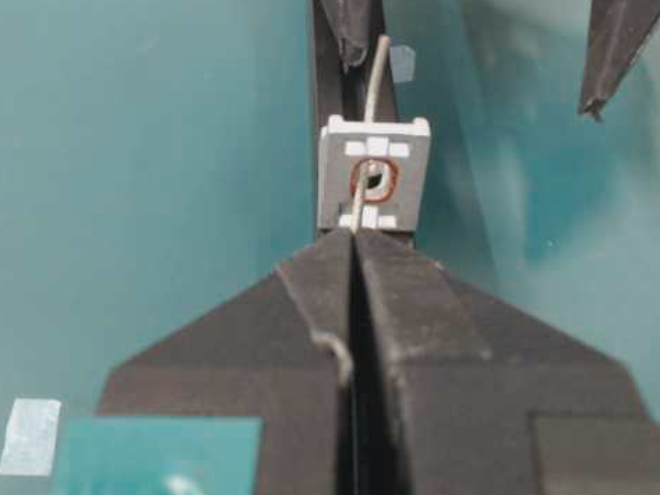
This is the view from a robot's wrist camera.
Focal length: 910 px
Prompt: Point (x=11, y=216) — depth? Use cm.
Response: 22.6

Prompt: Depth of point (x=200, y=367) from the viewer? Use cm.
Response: 8.2

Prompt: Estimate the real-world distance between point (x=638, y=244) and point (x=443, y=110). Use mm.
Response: 68

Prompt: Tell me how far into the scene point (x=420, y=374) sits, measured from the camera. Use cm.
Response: 8.1

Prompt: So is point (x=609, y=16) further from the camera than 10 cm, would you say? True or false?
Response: True.

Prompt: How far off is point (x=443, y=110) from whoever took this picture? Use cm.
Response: 26.4

